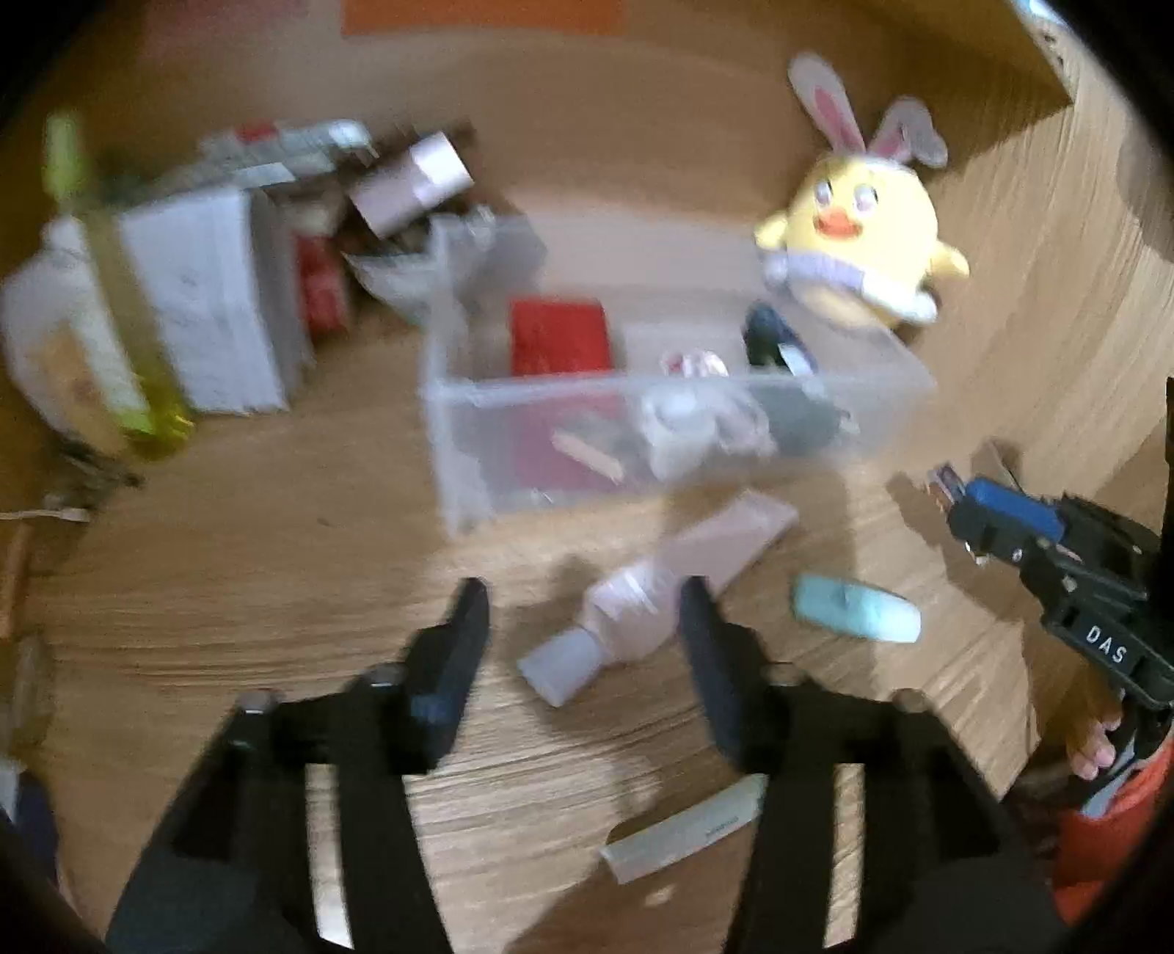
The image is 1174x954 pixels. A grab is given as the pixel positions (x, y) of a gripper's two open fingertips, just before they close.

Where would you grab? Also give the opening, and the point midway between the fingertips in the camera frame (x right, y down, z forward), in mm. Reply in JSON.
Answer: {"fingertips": [[850, 662], [861, 578]], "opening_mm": 47, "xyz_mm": [125, 66, 174]}

